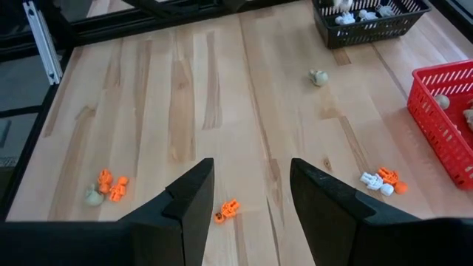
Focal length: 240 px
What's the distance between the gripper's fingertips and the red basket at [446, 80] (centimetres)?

Right now, the red basket is 33.5 centimetres from the gripper tips.

